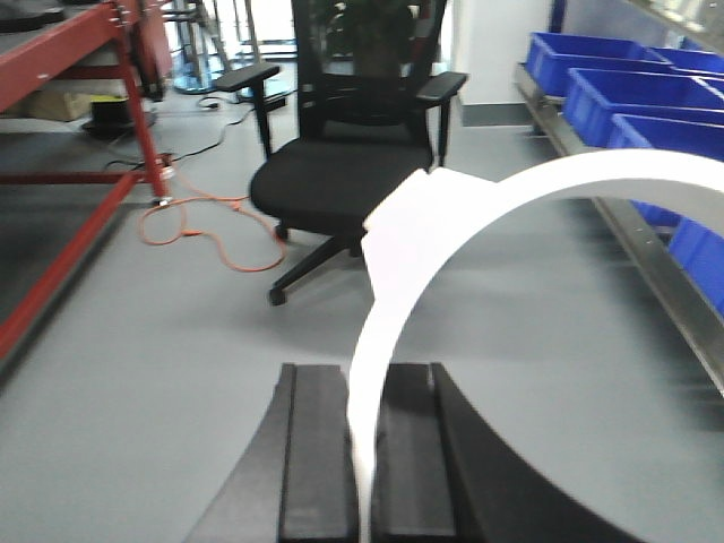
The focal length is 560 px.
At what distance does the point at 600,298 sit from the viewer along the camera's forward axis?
179.3cm

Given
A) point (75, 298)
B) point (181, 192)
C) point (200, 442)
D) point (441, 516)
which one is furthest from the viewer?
point (181, 192)

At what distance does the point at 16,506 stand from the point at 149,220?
1135 mm

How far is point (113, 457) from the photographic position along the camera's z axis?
52.20 inches

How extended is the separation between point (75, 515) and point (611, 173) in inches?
55.57

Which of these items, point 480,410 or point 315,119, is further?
point 315,119

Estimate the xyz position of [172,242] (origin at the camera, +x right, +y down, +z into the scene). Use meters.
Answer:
(-0.672, -0.037, 1.998)

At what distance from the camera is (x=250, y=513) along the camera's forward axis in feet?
0.238

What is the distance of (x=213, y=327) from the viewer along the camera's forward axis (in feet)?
5.479

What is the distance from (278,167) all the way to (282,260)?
35.2 cm

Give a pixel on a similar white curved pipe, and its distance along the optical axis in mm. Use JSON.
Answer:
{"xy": [542, 186], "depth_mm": 96}

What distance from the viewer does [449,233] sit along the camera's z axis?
0.314 ft

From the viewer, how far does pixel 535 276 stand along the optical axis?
1.891m

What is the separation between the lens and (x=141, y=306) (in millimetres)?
1745

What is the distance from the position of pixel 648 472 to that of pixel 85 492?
1.271 meters

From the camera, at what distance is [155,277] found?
6.085 ft

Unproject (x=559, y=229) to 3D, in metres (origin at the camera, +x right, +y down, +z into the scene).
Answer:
(0.761, -0.092, 2.159)

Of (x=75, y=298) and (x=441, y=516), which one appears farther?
(x=75, y=298)
